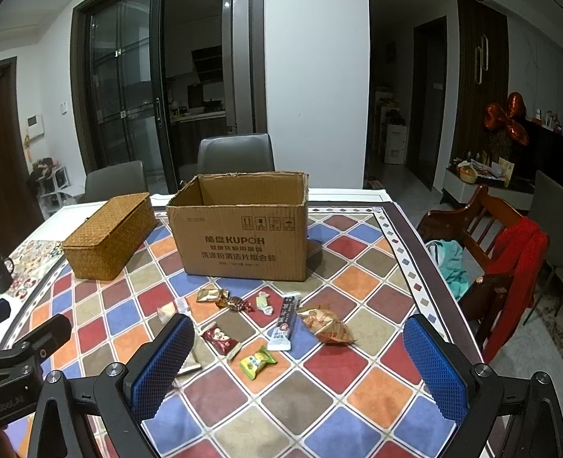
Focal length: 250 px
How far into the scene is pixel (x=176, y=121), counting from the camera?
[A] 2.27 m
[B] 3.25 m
B
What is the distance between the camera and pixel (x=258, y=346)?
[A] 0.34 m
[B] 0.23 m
A
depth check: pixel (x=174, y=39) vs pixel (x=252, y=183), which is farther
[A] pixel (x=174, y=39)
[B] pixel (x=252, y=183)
A
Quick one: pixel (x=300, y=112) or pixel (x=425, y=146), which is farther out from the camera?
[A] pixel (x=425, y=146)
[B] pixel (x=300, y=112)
A
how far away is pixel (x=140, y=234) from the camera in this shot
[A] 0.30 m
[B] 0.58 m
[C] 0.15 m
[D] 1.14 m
B
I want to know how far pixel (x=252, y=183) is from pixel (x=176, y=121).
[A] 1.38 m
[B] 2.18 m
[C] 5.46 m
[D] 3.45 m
D
